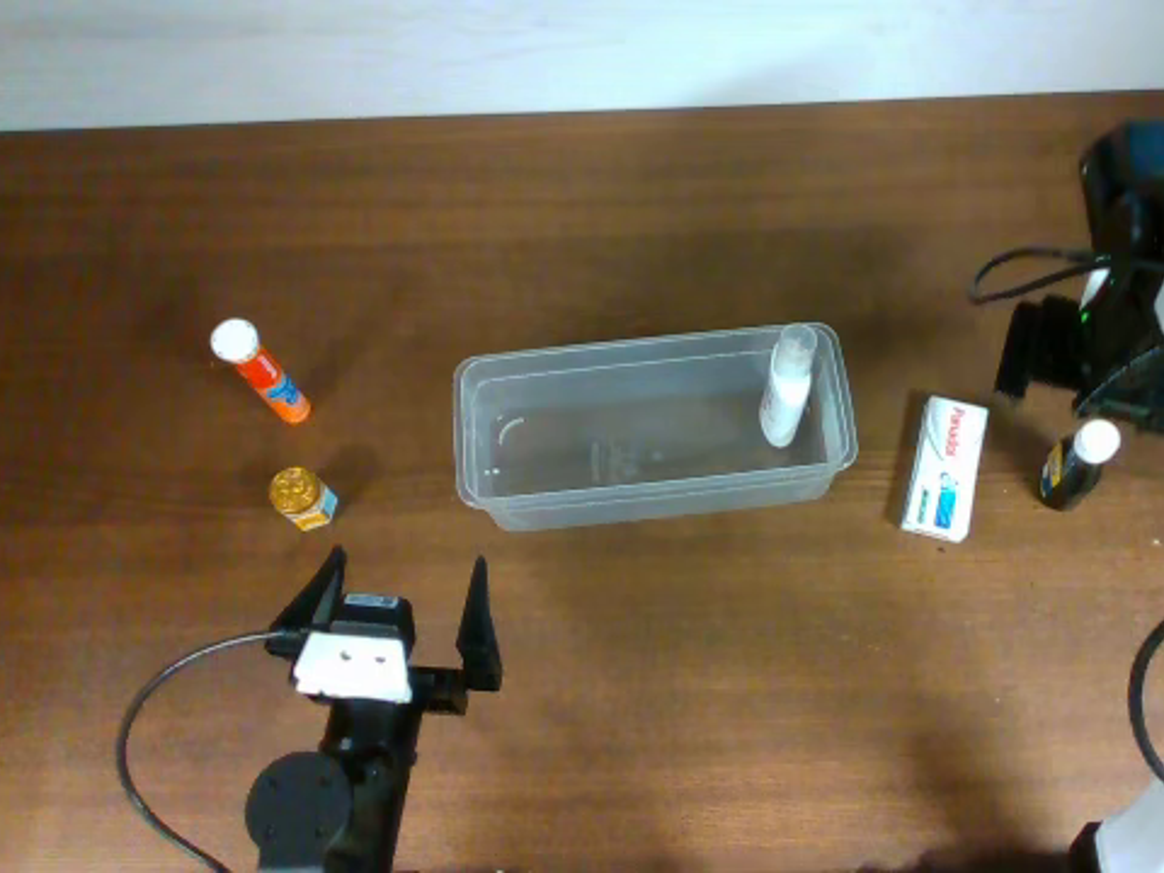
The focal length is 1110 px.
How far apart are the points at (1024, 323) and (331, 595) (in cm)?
51.4
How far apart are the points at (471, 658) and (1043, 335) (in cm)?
43.4
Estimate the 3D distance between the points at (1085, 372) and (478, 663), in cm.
43.8
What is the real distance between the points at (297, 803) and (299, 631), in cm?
14.1
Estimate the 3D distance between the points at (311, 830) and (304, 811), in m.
0.011
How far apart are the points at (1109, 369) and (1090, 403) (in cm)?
4.4
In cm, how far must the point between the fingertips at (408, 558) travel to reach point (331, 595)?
5.7
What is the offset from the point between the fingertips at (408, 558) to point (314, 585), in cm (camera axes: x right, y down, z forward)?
-5.5, 1.4, -3.0
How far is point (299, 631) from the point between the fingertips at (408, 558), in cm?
8.8
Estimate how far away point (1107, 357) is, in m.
0.694
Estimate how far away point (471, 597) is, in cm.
72.9
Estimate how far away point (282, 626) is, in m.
0.705
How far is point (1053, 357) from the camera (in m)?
0.739
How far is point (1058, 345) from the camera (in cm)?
74.2
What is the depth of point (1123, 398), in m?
0.726
